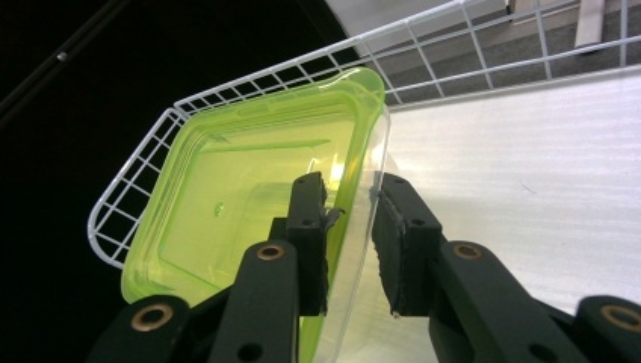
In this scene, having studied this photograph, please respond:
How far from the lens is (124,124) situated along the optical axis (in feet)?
3.483

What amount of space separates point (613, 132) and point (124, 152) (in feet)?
3.987

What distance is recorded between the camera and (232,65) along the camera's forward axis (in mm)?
1314

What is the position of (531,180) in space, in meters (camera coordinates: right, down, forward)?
(0.083, 0.000, 0.128)

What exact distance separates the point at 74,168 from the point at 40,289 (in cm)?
36.3

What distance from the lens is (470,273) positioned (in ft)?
0.204

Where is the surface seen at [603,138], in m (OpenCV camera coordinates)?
(0.106, -0.016, 0.121)

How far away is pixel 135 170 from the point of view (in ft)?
3.595

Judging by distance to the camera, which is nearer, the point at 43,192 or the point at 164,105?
the point at 43,192

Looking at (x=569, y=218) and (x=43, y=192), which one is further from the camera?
(x=43, y=192)

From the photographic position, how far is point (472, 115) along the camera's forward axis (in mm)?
163

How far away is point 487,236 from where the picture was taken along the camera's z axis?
0.125m

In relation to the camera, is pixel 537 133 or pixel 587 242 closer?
pixel 587 242

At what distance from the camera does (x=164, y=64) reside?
1127mm

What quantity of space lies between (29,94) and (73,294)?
0.600 meters

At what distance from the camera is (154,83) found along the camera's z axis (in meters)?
1.114

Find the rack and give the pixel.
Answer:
[229, 99]

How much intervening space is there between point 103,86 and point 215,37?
445 millimetres
